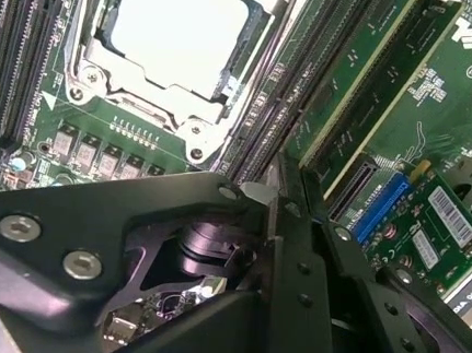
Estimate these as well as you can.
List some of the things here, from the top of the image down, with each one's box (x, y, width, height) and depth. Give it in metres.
cylindrical capacitor: [9, 152, 27, 21], 0.191 m
blue connector slot: [352, 173, 59, 71], 0.193 m

